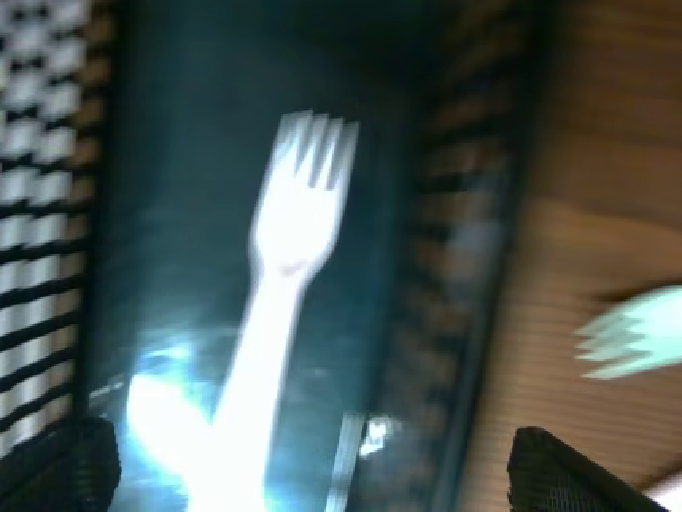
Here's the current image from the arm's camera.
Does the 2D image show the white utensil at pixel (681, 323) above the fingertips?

yes

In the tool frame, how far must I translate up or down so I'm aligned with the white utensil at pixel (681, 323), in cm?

2.1cm down

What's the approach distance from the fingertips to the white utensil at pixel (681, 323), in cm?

8.9cm

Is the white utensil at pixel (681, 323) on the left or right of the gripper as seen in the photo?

right

